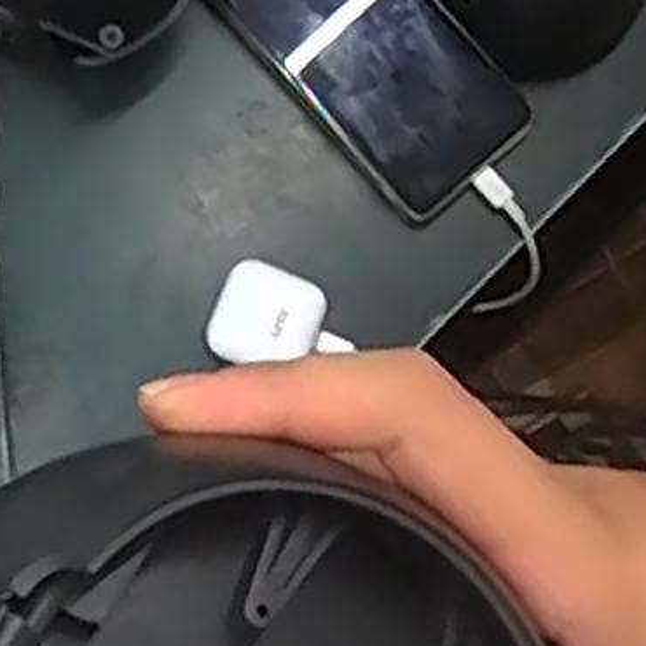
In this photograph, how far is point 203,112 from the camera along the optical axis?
0.529 m

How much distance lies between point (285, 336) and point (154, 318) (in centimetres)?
6.0

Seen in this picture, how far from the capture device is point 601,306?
130.1 cm

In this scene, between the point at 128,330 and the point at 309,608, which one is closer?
the point at 309,608

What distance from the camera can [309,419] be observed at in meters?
0.218

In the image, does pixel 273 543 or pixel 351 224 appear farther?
pixel 351 224

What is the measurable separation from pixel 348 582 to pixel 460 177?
0.336 m

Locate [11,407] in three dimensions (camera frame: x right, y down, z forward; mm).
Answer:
(-131, 35, 508)

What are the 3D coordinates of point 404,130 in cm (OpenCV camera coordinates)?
(3.6, -8.5, 53.0)

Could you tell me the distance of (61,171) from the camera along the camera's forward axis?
52.1 centimetres

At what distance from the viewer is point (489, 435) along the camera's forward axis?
8.71 inches

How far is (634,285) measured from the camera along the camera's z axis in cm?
129.7

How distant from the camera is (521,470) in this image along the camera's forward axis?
0.729 feet

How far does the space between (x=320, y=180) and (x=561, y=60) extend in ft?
0.394

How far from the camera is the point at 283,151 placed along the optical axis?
1.737 feet

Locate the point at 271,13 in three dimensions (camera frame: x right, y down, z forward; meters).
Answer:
(-0.023, -0.137, 0.526)

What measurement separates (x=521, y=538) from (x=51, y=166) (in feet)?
1.153

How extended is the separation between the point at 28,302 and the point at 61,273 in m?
0.019

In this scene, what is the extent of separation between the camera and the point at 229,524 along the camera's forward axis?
0.213 metres

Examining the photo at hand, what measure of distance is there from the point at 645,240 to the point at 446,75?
79.2cm
